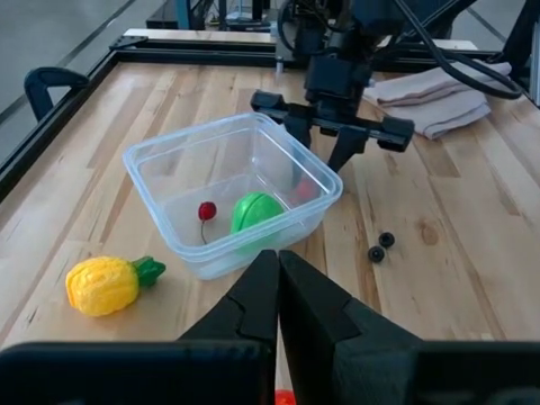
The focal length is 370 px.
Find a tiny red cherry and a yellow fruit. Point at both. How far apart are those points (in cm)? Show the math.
Tiny red cherry: pixel (208, 209), depth ≈ 38.7 cm
Yellow fruit: pixel (106, 279), depth ≈ 29.0 cm
Gap across the image ≈ 9.0 cm
Depth gap = 38.7 − 29.0 = 9.7 cm
Distance = √(gap across the image² + depth gap²) = √(9.0² + 9.7²) = 13.2 cm
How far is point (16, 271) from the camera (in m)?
0.341
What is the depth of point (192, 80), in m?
0.644
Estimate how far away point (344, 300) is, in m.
0.073
